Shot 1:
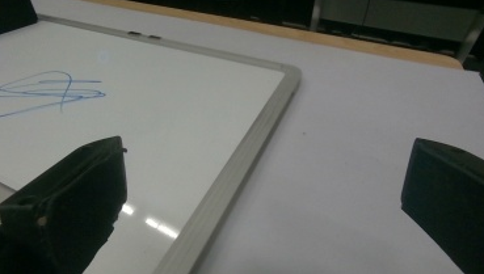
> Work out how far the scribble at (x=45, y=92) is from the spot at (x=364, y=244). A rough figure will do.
30 centimetres
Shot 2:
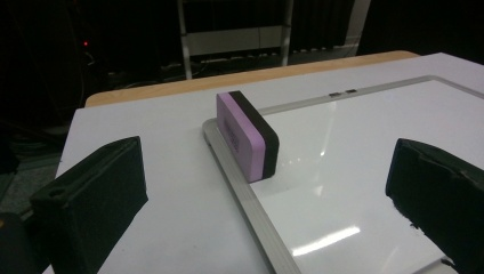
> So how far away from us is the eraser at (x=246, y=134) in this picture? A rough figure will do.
23 centimetres
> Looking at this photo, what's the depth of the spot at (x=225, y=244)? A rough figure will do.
20 centimetres
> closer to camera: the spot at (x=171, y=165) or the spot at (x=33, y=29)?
the spot at (x=171, y=165)
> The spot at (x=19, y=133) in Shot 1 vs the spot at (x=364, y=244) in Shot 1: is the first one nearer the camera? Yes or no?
no
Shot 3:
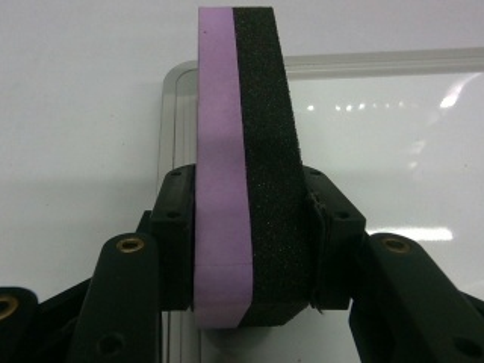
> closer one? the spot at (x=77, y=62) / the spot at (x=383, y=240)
the spot at (x=383, y=240)
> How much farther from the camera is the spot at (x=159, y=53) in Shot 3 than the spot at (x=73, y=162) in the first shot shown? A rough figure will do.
13 centimetres
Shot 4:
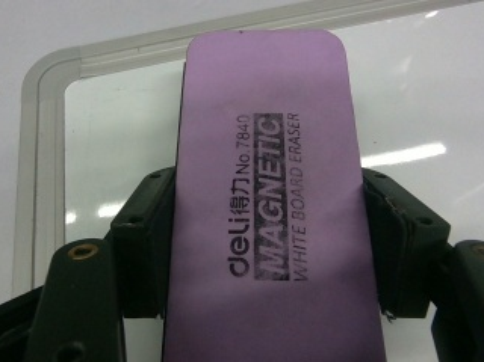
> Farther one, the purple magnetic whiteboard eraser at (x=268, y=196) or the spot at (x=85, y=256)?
the purple magnetic whiteboard eraser at (x=268, y=196)
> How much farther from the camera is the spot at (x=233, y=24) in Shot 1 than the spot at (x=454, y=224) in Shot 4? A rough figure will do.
38 centimetres
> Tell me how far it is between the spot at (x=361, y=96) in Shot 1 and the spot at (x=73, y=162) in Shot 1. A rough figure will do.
28 centimetres
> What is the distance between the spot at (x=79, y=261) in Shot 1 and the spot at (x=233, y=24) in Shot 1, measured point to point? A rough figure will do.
48 centimetres
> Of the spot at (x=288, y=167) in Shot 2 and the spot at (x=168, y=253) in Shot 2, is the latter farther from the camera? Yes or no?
no
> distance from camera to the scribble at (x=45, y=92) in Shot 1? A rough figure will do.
27 centimetres
